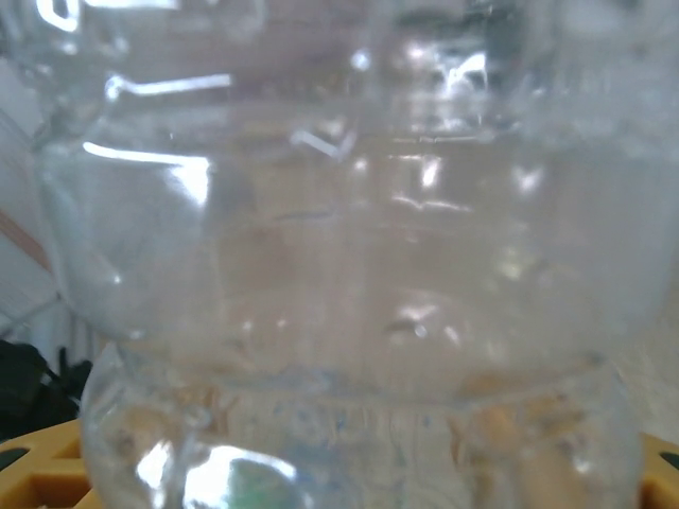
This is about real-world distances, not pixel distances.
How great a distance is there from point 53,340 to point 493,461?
30.63 inches

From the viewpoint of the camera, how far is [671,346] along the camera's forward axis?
36.6cm

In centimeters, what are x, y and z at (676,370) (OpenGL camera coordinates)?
(28.8, -10.1, -35.1)

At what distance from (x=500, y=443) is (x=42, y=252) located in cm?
83.6

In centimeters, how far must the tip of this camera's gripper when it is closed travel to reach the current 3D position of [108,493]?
5.0

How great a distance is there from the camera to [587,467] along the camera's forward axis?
62 mm

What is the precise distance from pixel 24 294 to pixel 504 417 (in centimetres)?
88.4

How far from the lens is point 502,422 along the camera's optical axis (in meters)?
0.073

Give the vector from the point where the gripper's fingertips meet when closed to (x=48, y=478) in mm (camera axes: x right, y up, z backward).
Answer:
(-42, 2, 35)

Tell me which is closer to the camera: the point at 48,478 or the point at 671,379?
the point at 48,478

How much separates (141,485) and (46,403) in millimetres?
556

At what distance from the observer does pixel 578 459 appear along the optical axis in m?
0.066

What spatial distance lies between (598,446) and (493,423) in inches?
0.64

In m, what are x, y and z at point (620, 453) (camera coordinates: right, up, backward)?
(0.043, -0.031, -0.063)

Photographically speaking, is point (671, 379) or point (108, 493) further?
point (671, 379)

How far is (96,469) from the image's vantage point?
2.37 inches

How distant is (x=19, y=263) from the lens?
0.705 m

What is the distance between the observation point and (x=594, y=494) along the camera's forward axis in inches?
2.30

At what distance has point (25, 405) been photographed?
0.453m

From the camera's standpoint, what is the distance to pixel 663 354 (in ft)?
1.191

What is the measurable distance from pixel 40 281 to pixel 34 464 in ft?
2.734

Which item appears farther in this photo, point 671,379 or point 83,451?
point 671,379

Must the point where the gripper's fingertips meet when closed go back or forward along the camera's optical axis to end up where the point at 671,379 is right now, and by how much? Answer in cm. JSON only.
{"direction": "forward", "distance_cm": 25.5}

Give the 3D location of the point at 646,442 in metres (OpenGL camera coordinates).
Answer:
(0.049, -0.030, -0.065)
